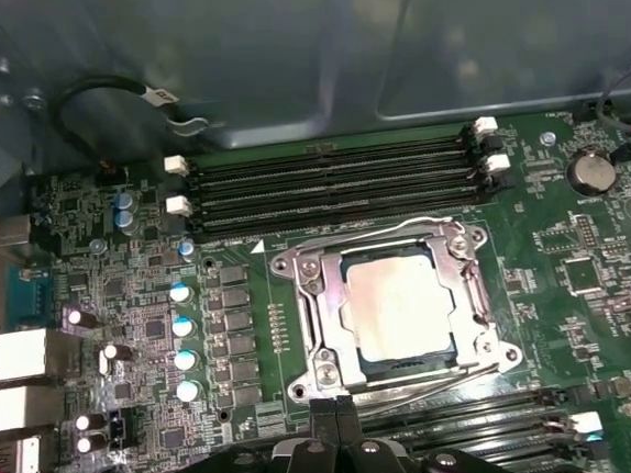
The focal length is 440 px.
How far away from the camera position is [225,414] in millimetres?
177

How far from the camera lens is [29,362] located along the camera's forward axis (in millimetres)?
153

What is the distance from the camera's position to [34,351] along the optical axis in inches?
6.08

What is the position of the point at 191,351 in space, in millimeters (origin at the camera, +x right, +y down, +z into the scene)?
(-52, 48, 180)

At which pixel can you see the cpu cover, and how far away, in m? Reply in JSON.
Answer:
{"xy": [325, 311], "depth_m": 0.188}

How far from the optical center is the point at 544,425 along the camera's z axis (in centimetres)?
17.8

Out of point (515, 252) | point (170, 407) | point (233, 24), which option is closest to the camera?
point (233, 24)

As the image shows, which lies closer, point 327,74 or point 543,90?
point 327,74

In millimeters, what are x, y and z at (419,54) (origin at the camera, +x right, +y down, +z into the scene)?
(42, -74, 180)

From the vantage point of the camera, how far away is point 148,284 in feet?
0.635

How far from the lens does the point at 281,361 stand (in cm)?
18.5

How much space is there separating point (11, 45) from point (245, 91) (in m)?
0.083

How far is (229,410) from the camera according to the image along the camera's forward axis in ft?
0.584

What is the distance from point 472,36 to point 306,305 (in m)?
0.129

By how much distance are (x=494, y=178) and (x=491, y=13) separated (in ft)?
0.231

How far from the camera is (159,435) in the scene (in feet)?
0.569

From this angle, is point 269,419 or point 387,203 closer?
point 269,419

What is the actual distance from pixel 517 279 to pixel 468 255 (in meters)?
0.027
